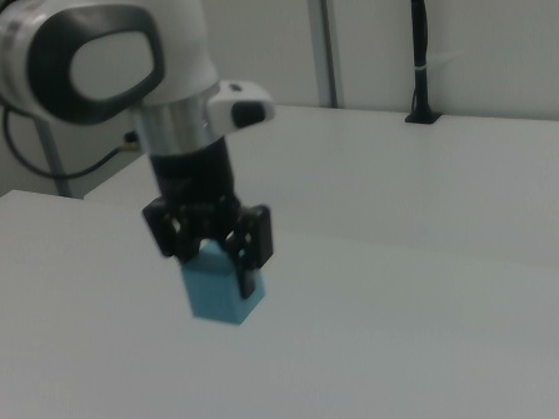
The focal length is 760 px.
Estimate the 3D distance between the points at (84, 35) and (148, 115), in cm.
10.6
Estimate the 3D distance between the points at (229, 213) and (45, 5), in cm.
24.4
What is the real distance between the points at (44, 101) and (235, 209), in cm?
21.5
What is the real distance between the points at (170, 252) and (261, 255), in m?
0.110
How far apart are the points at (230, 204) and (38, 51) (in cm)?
23.3
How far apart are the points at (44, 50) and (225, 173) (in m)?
0.208
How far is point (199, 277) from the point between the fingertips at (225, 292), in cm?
3.3
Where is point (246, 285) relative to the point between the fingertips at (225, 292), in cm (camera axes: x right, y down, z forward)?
2.5, -0.7, -3.1
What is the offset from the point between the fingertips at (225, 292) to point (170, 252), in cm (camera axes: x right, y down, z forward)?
-5.6, -4.2, -1.4
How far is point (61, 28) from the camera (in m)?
0.564
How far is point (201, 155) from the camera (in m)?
0.699
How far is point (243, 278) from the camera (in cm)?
77.2
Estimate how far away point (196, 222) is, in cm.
75.4
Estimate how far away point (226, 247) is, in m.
0.748
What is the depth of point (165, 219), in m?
0.781
